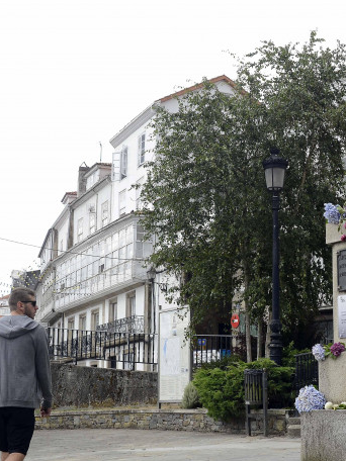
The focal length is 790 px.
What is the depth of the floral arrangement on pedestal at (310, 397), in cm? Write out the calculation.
Edge pixels: (294, 401), (325, 401)
True size ≈ 23.3 cm
Size in the image = 325 - 294 = 31 px
Distance = focal length × true size / size in the image = 790 × 23.3 / 31 = 593.8 cm
